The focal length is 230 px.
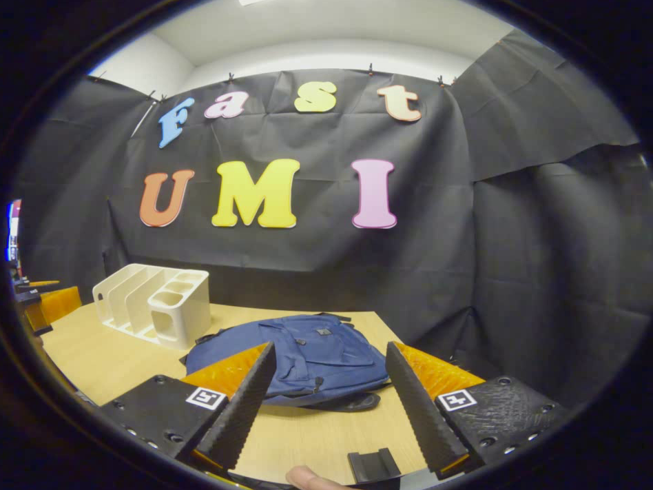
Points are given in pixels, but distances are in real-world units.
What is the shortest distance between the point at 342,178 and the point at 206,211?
0.57m

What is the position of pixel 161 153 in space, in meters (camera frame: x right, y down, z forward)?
(-0.880, -0.588, 0.875)

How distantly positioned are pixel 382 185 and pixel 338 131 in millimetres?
328

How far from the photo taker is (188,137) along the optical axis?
2.847 feet

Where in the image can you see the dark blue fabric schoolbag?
(299,358)

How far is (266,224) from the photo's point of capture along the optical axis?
815 millimetres

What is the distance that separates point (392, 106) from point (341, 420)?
118.8 cm

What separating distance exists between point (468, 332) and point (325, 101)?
1.27m

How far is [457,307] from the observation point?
0.72 metres

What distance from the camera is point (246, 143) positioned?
0.84 meters

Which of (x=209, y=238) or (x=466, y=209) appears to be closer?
(x=466, y=209)

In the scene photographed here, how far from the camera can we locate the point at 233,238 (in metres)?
0.82

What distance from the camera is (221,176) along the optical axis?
844 mm

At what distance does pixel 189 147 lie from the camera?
2.848ft

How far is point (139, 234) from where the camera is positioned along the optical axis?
837 mm

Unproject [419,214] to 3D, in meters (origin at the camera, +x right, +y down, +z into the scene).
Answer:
(0.342, -0.133, 0.780)

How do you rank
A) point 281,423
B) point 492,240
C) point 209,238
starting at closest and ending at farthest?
1. point 281,423
2. point 492,240
3. point 209,238

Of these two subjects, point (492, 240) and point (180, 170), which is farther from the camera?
point (180, 170)
